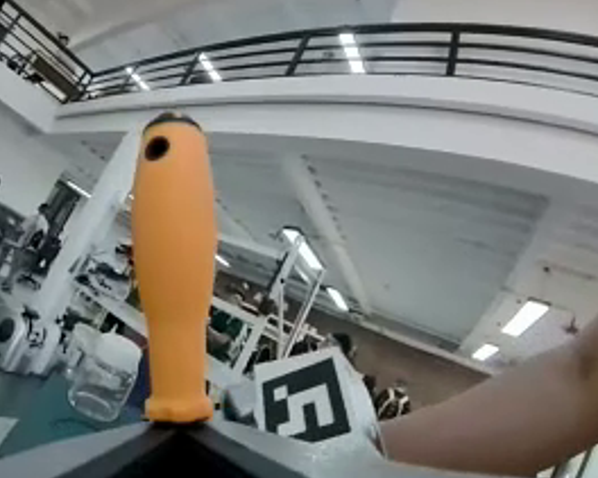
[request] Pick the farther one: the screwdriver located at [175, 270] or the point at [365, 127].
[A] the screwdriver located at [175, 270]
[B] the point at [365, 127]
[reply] [B] the point at [365, 127]
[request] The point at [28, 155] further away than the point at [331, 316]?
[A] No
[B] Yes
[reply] [A] No
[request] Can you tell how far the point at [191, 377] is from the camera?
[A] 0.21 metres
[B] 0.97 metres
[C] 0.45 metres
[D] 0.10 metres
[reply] [D] 0.10 metres
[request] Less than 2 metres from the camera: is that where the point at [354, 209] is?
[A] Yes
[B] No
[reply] [B] No
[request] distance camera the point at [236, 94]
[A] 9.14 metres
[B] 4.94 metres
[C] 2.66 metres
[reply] [C] 2.66 metres
